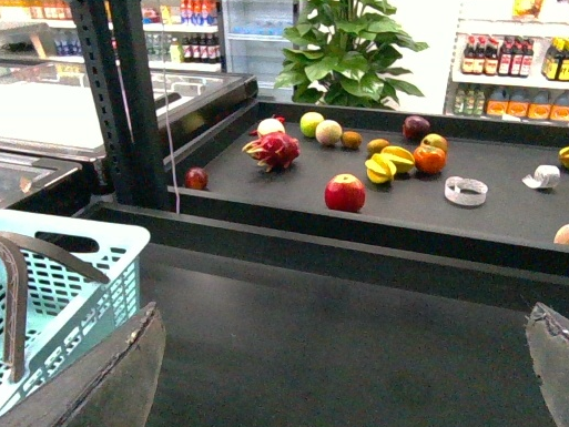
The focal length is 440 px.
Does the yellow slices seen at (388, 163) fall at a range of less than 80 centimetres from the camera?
no
